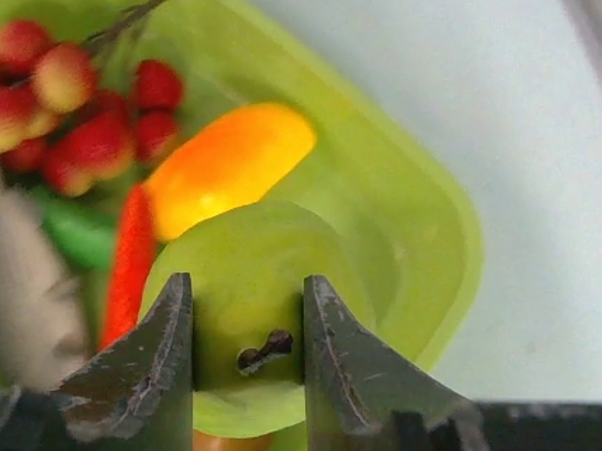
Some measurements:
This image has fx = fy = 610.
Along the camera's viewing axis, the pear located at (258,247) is 0.15 metres out.
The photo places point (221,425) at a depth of 0.14 metres.
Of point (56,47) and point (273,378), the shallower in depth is point (273,378).
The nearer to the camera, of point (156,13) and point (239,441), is point (239,441).
